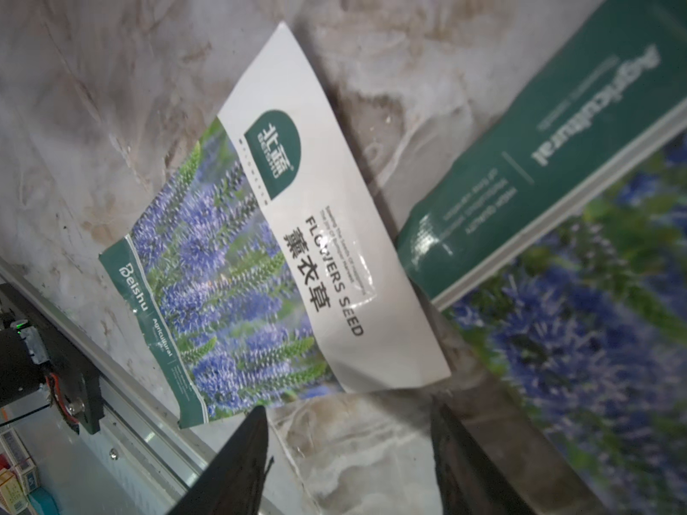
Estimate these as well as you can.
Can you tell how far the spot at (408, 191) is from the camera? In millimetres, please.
The spot at (408, 191) sits about 85 millimeters away.
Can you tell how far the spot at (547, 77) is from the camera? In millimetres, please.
The spot at (547, 77) sits about 58 millimeters away.
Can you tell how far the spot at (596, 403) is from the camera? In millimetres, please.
The spot at (596, 403) sits about 71 millimeters away.
